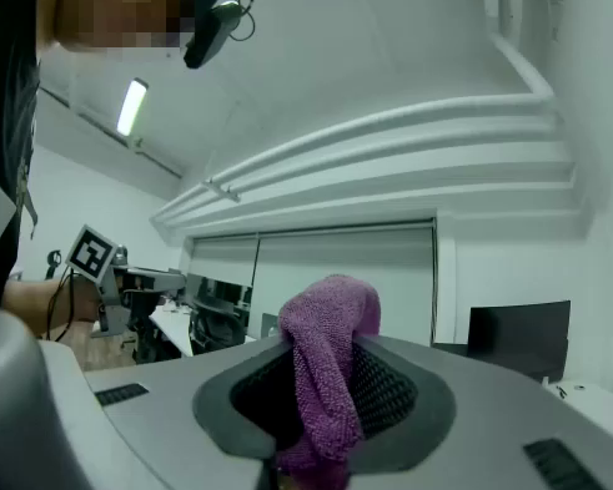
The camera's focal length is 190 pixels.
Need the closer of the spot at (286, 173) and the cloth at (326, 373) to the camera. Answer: cloth at (326, 373)
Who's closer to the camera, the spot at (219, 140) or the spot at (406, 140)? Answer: spot at (406, 140)
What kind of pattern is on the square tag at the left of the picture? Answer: It has a blocky black-and-white pattern, like a fiducial marker.
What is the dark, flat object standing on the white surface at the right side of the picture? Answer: It is a monitor or similar screen.
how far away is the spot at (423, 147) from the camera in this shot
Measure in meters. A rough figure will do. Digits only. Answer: 0.8
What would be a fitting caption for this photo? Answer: A gripper holds a purple cloth in a white-walled room with desks and screens.
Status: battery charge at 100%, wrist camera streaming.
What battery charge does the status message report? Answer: 100%
